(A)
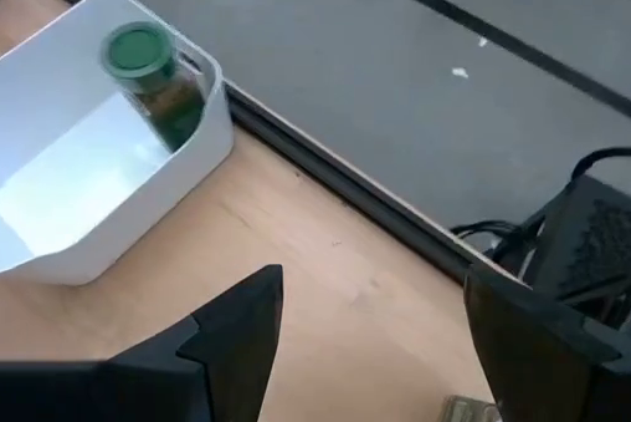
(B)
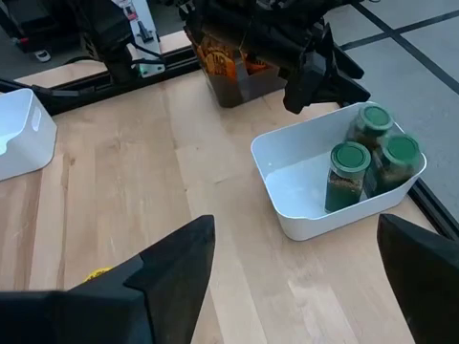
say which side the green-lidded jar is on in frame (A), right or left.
left
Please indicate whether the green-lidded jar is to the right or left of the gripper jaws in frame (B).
right
